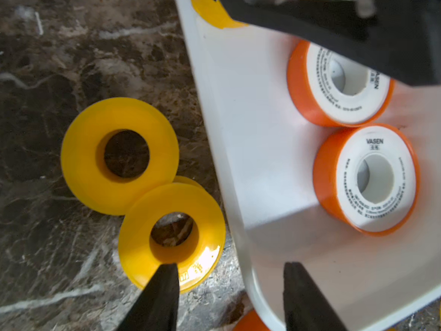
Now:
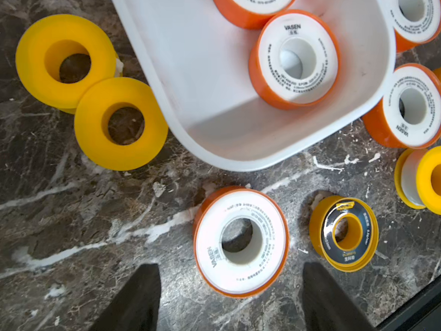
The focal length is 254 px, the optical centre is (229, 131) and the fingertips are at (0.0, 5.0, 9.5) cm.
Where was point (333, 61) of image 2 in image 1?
[410, 186]
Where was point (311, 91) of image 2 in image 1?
[382, 218]
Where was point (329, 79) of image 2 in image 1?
[403, 206]
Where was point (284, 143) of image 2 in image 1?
[369, 315]
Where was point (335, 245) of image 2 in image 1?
out of view
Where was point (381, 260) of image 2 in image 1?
out of view
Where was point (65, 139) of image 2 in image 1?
[97, 232]
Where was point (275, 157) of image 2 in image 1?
out of view
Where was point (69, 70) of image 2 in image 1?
[115, 147]
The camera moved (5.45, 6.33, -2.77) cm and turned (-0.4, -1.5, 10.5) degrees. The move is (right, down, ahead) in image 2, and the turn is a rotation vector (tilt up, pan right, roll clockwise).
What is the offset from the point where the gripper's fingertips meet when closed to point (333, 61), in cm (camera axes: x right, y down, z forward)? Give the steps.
Same point in image 1: (410, 186)
Lens distortion: small
Without the rotation = (410, 186) rotated by (0.4, 1.5, -10.5) degrees = (427, 150)
Parallax in x = 427 - 333 = 94 px
Pixels from centre = 427 - 229 = 198 px
Depth = (focal length * move right - pixels from centre * move ahead) / parallax = (254 * 5.45 - 198 * (-2.77)) / 94 = (1384.3 - (-548.46)) / 94 = 1932.76 / 94 = 20.6 cm
Right of the camera ~ 8.4 cm
Down from the camera ~ -5.3 cm
Offset = (right, down, depth) - fingertips = (8.4, -5.3, 20.6) - (0.0, 5.0, 9.5) = (8.4, -10.3, 11.1) cm
Would closing now pinch that exact spot? no
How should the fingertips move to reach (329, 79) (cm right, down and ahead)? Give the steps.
Same point in image 1: (403, 206)
Lens distortion: small
Without the rotation = (403, 206) rotated by (0.4, 1.5, -10.5) degrees = (424, 171)
Parallax in x = 424 - 329 = 95 px
Pixels from centre = 424 - 229 = 195 px
Depth = (focal length * move right - pixels from centre * move ahead) / parallax = (254 * 5.45 - 195 * (-2.77)) / 95 = (1384.3 - (-540.15)) / 95 = 1924.45 / 95 = 20.3 cm
Right of the camera ~ 7.9 cm
Down from the camera ~ -3.9 cm
Offset = (right, down, depth) - fingertips = (7.9, -3.9, 20.3) - (0.0, 5.0, 9.5) = (7.9, -8.9, 10.8) cm
Would closing now pinch that exact spot? no
